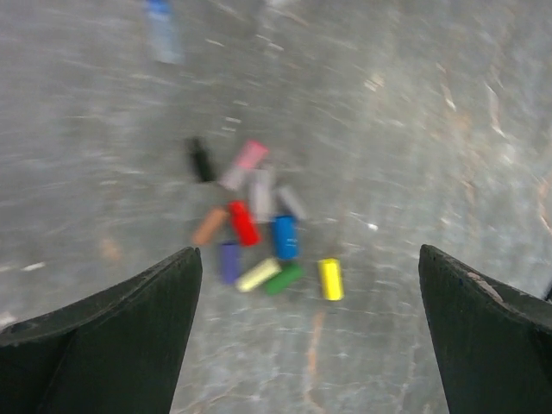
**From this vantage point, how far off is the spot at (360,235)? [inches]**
11.3

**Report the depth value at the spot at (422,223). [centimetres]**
28.4

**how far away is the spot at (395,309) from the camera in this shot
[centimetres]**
29.3

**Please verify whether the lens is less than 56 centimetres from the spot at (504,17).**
Yes.

